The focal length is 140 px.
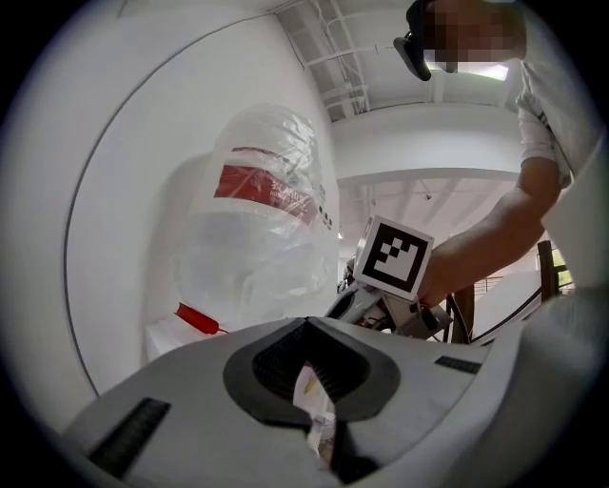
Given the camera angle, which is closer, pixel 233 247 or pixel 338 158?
pixel 233 247

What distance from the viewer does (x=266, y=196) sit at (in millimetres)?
203

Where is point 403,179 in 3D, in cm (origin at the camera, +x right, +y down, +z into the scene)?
(124.4, -82.1, 150.7)

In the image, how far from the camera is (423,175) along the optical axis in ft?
4.44

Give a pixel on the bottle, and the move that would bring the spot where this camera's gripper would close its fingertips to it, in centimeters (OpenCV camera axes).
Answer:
[262, 230], offset (-6.7, -7.4, 8.2)

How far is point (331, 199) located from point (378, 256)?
4.508 ft

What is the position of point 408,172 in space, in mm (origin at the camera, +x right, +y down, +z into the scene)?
(1223, -861, 1372)

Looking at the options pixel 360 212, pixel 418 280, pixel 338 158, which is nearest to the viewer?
pixel 418 280

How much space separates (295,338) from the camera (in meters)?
0.09

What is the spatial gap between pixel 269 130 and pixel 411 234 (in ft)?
0.94

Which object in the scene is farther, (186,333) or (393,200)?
(393,200)

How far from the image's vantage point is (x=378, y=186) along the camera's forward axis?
3436mm

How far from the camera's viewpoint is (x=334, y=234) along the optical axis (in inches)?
56.19

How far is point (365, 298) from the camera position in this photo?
0.15 meters

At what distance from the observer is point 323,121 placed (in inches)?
55.51

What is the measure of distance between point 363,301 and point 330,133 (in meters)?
2.23

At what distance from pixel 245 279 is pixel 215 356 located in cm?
13.5

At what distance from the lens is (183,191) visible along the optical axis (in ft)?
0.85
